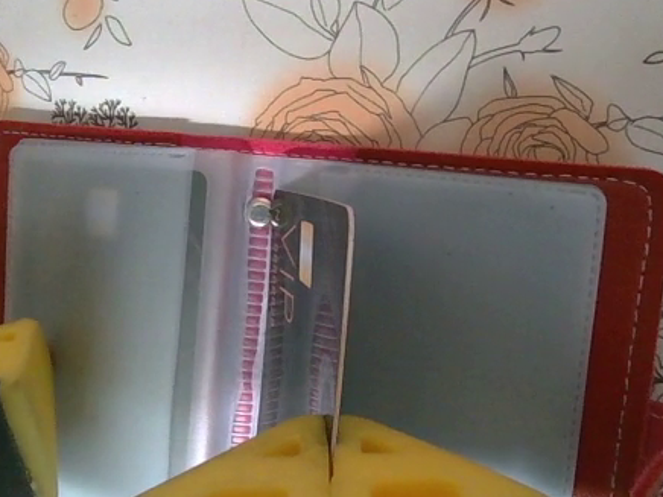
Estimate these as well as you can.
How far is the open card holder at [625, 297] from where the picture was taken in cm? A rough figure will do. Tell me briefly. About 10 cm.
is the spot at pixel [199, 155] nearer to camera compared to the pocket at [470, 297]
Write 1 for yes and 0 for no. 0
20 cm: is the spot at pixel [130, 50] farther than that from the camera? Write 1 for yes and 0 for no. 0
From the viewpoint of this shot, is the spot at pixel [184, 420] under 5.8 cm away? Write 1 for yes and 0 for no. 0
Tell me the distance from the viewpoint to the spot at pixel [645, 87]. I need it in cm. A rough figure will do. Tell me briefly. Around 11 cm.
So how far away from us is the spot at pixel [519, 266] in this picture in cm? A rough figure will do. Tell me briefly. It's 11 cm away.
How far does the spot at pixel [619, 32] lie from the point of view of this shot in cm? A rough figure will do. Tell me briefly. 11 cm.
